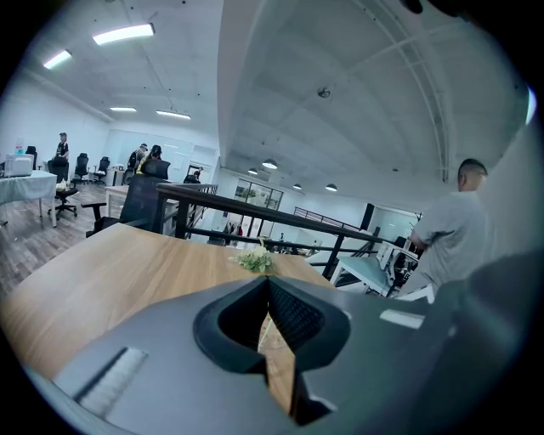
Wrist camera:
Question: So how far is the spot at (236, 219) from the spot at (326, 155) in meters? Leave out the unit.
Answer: 6.66

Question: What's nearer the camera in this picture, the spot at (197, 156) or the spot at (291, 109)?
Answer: spot at (291, 109)

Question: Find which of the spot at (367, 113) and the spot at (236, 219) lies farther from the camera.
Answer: spot at (236, 219)

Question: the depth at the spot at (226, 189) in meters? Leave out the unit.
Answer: 6.72

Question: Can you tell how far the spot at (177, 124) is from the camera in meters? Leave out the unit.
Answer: 3.64

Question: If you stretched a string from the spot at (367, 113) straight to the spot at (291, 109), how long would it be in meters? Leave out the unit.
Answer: 1.95

